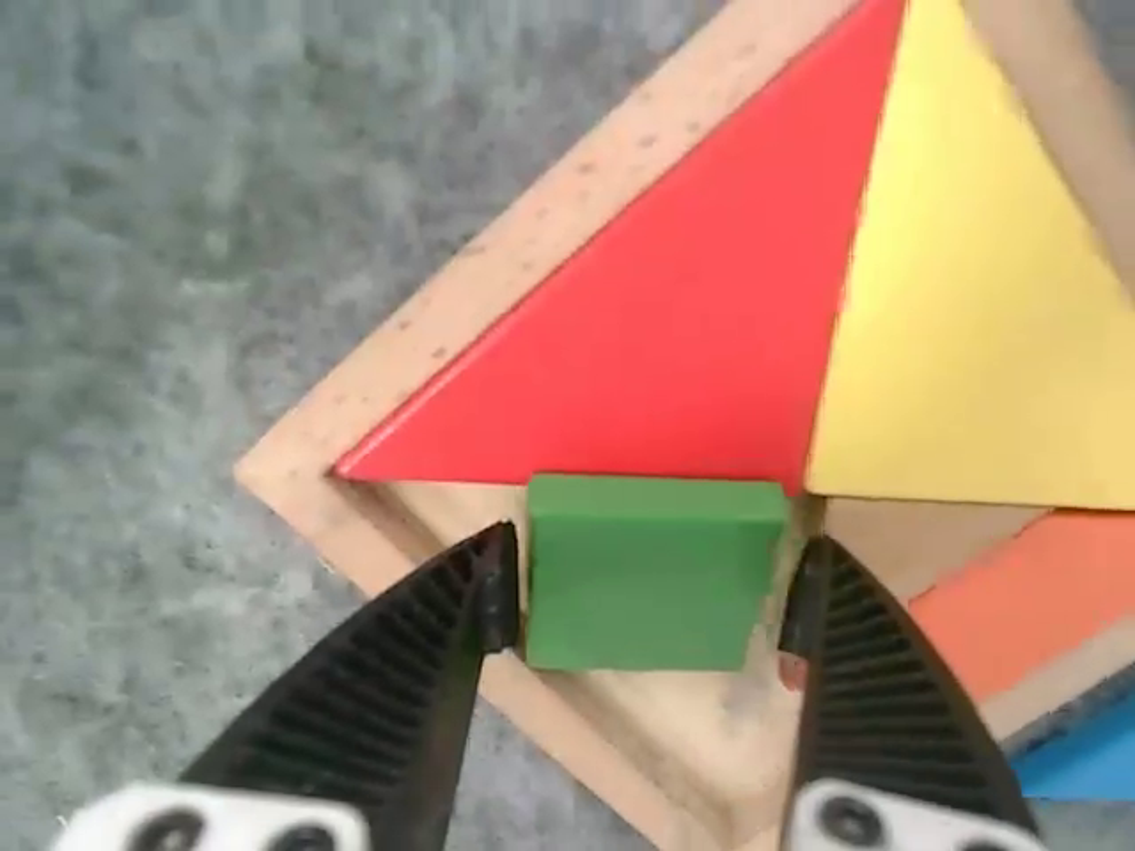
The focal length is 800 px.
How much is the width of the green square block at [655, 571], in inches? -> 1.4 in
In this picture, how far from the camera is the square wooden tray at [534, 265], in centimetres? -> 10.8 cm
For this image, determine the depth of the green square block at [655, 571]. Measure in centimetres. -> 11.8 cm
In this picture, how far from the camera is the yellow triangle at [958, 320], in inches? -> 4.3 in
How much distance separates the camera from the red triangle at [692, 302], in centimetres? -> 10.8 cm
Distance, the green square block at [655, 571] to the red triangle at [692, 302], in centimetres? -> 4.0 cm
